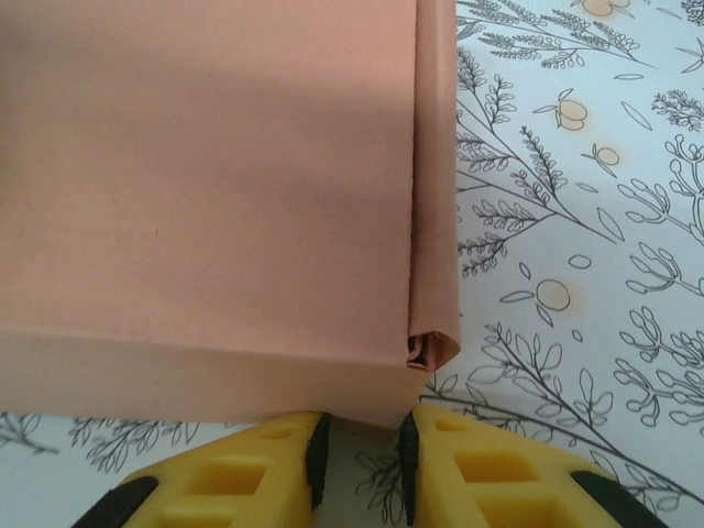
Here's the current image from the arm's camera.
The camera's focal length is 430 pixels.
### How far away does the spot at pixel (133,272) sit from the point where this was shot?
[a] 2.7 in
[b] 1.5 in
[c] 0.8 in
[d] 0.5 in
a

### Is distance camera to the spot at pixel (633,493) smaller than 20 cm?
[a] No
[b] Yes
b

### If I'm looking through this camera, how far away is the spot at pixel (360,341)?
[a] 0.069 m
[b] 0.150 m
a

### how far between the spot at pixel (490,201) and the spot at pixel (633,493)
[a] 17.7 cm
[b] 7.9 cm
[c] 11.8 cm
b

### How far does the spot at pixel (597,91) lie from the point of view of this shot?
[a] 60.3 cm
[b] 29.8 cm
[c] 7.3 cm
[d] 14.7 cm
d

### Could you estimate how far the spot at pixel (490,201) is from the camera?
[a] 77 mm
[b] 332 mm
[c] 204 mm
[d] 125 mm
d

